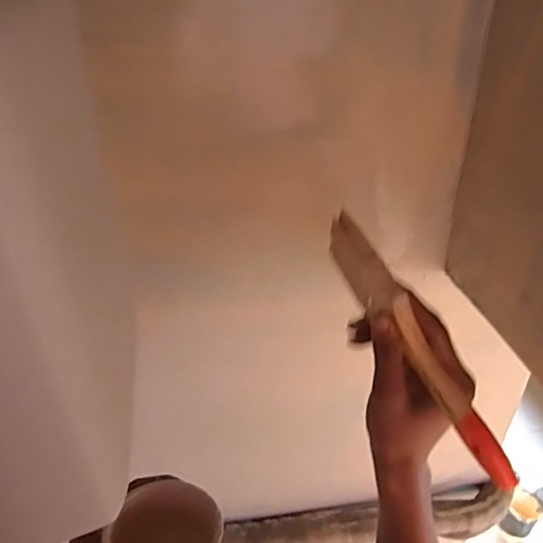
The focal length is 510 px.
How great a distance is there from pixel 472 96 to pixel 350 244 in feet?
0.572

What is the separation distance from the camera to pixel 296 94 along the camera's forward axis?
1.371 ft

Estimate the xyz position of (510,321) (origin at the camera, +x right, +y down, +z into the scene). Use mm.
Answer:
(203, 42, 438)

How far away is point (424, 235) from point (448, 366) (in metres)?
0.192

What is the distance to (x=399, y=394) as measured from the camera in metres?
0.363

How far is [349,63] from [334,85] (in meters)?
0.020

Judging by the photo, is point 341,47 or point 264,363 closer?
point 341,47

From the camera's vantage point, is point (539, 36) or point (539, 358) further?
point (539, 358)

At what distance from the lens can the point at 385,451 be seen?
379 mm

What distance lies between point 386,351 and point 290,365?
0.246m

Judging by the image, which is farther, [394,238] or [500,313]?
[394,238]

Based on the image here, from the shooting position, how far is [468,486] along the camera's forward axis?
0.778 meters

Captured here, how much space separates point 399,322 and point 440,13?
243 mm

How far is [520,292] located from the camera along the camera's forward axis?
1.382 feet

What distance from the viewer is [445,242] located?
52.1cm

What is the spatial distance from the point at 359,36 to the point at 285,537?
63.8cm

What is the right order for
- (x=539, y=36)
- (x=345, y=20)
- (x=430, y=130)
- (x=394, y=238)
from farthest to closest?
1. (x=394, y=238)
2. (x=430, y=130)
3. (x=345, y=20)
4. (x=539, y=36)

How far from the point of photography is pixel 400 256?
52.6 centimetres

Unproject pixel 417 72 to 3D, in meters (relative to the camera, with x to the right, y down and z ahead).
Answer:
(0.120, -0.164, 0.421)

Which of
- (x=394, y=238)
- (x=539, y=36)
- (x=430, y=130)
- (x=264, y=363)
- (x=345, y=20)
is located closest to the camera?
(x=539, y=36)

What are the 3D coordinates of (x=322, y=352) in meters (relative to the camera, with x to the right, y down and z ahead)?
(0.058, 0.092, 0.586)

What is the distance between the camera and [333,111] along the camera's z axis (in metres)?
0.434

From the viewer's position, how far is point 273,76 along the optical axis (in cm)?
40.5
